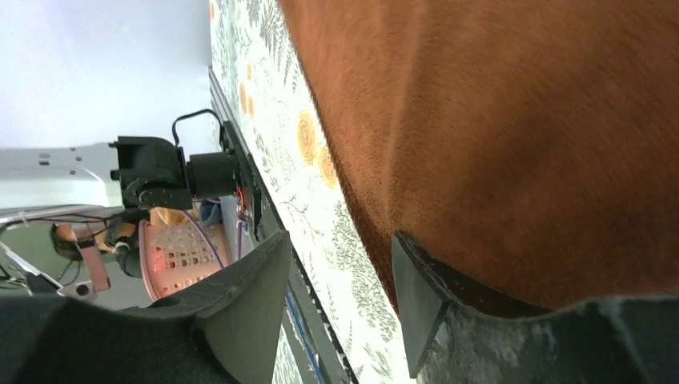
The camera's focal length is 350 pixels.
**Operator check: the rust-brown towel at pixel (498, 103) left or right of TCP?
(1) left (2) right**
(2)

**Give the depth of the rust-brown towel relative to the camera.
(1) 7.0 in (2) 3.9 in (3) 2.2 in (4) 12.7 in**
(2)

